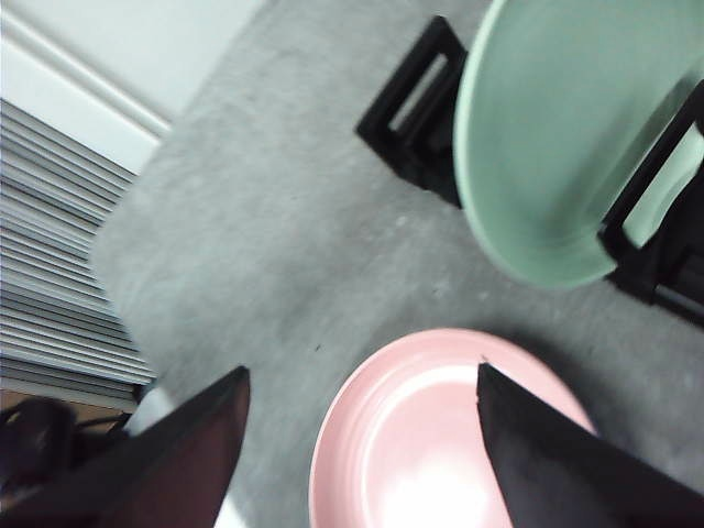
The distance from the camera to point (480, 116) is 23.7 cm.
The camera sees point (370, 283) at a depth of 44.5 cm.
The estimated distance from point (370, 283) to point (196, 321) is 22.9 cm.
